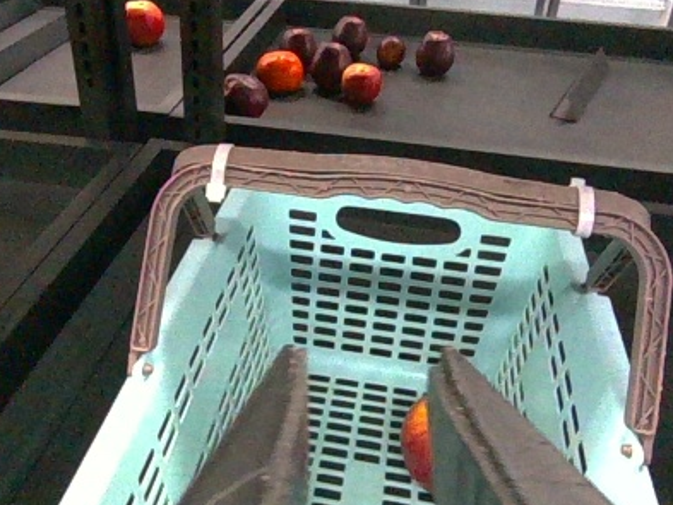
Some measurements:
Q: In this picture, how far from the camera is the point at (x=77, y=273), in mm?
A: 679
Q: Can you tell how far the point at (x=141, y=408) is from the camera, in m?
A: 0.363
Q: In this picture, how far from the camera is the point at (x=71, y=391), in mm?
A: 586
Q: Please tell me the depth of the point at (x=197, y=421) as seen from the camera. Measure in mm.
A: 443
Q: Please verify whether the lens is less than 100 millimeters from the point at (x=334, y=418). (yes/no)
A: yes
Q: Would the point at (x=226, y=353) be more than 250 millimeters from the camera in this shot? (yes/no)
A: yes
